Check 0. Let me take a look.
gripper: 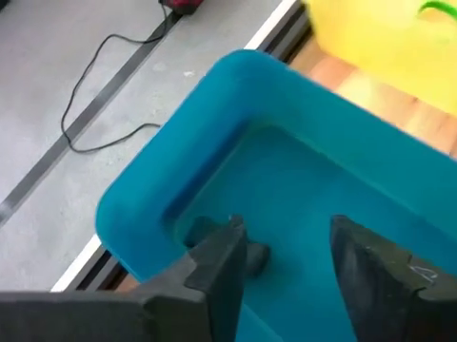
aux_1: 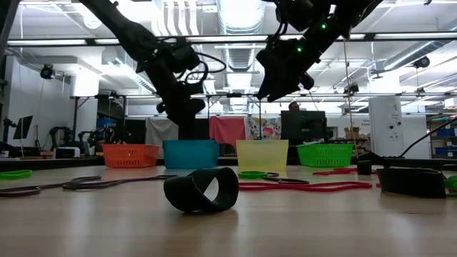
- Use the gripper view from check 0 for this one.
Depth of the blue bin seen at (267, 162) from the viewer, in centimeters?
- 20.8 cm.
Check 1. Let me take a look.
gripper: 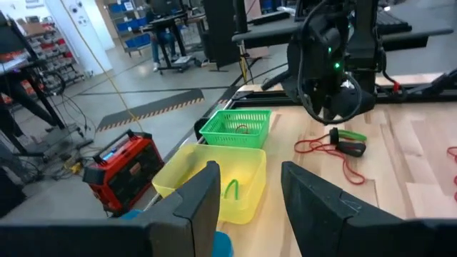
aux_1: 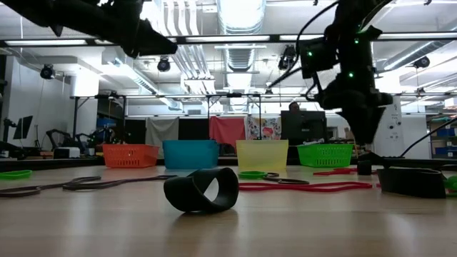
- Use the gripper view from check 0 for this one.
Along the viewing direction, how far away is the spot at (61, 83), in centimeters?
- 157.4 cm.
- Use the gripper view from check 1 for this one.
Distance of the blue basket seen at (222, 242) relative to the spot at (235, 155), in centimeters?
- 18.9 cm.
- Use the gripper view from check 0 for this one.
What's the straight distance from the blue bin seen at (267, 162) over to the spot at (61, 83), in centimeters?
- 164.9 cm.
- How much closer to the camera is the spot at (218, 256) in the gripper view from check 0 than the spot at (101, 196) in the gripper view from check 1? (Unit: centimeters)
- 144.7 cm.
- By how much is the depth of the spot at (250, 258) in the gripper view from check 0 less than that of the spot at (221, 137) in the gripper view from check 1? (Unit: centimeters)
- 35.5 cm.
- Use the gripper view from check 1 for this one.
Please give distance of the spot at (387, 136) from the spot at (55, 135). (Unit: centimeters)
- 337.9 cm.
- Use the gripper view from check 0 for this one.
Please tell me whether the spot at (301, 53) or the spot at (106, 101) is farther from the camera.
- The spot at (106, 101).
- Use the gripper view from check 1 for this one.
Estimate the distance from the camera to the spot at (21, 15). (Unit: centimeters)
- 428.9 cm.
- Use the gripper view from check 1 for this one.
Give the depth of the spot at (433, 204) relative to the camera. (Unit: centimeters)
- 33.5 cm.
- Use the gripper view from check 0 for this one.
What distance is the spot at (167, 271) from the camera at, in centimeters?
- 6.9 cm.
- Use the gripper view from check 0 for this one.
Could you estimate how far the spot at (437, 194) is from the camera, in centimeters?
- 14.2 cm.
